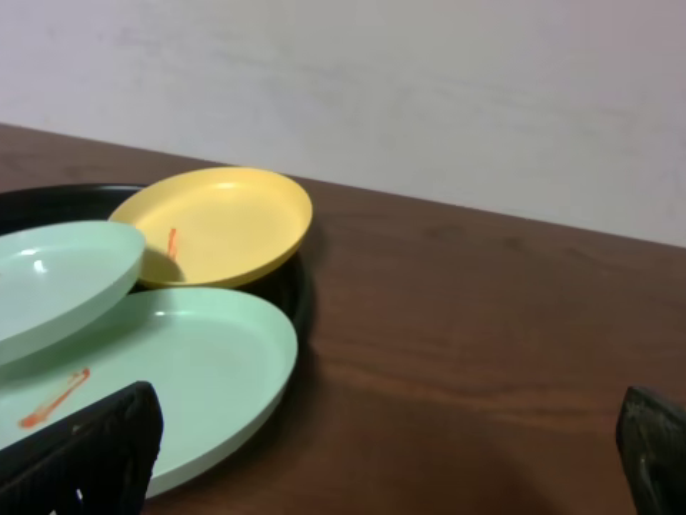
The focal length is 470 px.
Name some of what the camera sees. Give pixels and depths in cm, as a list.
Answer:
- yellow plate [223, 222]: 45.3 cm

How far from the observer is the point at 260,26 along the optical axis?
54.8cm

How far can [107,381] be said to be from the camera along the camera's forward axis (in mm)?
298

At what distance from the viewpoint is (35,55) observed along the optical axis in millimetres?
641

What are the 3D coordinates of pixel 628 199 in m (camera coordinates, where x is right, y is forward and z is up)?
(0.346, 0.531, 0.070)

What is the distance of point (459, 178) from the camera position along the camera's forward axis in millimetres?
574

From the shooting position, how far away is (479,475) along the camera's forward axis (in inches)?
10.50

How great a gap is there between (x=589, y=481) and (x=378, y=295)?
210mm

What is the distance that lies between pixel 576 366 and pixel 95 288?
1.215ft

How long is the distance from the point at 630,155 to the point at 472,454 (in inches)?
16.38

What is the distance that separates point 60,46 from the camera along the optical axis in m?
0.626

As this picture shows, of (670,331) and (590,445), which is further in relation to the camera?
(670,331)

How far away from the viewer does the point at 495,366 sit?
343mm

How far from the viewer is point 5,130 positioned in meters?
0.651

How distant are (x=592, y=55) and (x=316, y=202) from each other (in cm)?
34.1

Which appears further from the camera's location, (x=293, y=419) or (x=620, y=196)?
(x=620, y=196)

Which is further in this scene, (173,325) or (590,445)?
(173,325)

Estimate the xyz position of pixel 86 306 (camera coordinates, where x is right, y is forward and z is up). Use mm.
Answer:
(-152, 289, -29)
